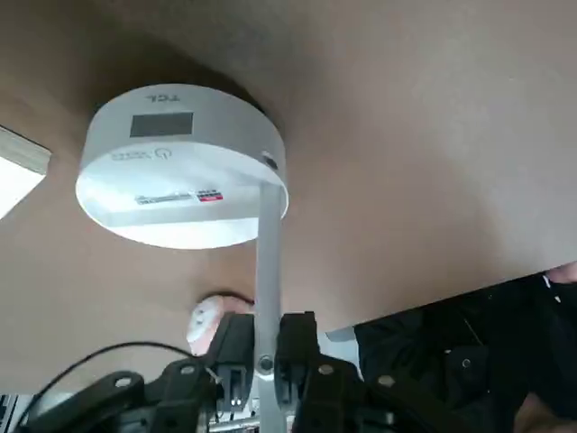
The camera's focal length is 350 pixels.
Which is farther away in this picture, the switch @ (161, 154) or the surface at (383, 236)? the surface at (383, 236)
